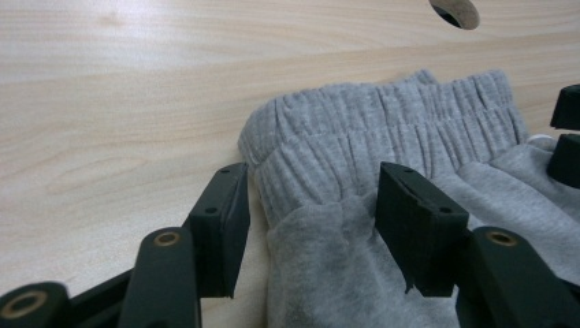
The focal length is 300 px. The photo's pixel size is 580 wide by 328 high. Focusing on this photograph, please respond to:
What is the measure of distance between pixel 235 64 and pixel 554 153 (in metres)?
0.15

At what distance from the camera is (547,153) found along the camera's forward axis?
0.14 meters

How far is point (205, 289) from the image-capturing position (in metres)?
0.07

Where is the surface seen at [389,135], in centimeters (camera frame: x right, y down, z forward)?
(4.3, -1.2, 12.9)

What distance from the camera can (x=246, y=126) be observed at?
0.12 metres

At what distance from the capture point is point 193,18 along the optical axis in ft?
0.54

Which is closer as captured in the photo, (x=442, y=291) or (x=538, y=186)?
(x=442, y=291)

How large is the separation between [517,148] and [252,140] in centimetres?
12.6

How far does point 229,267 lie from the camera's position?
7.5 cm

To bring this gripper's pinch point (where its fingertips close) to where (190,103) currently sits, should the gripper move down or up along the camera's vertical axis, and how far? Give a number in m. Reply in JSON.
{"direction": "up", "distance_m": 0.037}

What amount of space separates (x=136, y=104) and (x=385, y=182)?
11.4 centimetres

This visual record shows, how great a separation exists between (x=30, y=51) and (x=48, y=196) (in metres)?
0.07

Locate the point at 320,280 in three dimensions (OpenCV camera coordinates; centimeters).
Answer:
(0.9, 3.3, 8.5)

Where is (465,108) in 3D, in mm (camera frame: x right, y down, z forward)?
(90, -28, 151)

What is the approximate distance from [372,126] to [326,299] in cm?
7.4

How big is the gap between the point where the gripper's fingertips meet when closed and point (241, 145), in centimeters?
3.9

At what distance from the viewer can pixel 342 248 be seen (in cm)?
9.2

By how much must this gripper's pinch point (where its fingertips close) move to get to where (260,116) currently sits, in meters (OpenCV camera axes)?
(-0.021, -0.026, 0.001)

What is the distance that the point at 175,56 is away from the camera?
0.498 feet

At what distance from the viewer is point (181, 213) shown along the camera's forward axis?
123 mm

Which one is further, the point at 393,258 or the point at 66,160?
the point at 66,160

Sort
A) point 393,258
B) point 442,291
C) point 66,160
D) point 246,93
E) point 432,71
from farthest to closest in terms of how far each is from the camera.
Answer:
point 432,71, point 246,93, point 66,160, point 393,258, point 442,291

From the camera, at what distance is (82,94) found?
131 mm

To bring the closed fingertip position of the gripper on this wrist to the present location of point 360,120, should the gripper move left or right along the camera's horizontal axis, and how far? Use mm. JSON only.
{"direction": "right", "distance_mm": 20}

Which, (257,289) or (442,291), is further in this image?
(257,289)

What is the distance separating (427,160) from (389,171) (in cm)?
4.8

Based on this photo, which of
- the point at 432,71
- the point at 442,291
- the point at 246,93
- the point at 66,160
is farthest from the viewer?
the point at 432,71
